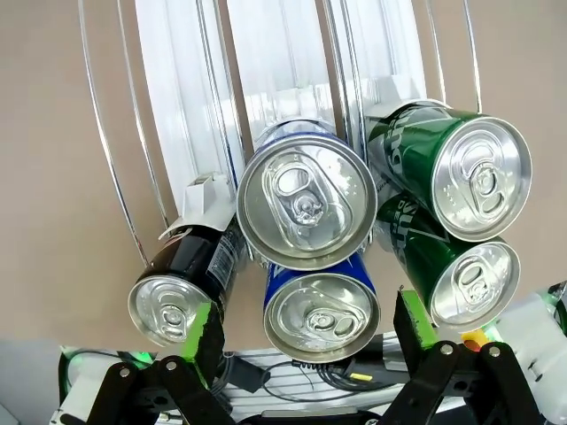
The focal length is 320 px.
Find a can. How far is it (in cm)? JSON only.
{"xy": [306, 204], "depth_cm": 11.3}
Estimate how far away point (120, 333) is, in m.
0.328
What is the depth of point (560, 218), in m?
0.264
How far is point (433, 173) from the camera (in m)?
0.108
